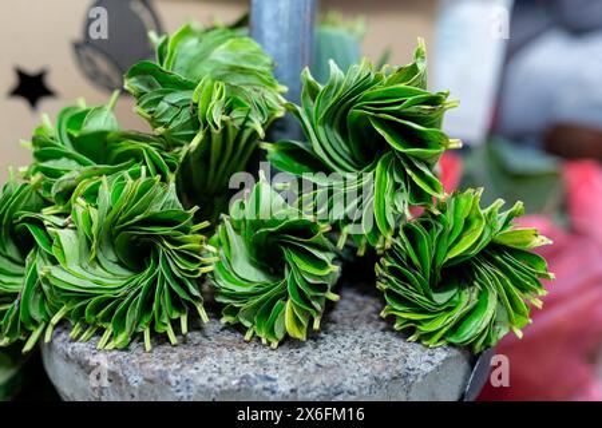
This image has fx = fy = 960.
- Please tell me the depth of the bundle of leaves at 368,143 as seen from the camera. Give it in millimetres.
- approx. 714 mm
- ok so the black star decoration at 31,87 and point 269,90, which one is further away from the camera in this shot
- the black star decoration at 31,87
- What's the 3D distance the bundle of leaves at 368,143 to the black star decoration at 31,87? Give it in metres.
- approx. 0.319 m
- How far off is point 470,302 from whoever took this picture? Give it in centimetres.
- approx. 69.2 cm
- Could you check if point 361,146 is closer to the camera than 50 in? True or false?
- true
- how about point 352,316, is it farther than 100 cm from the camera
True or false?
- false
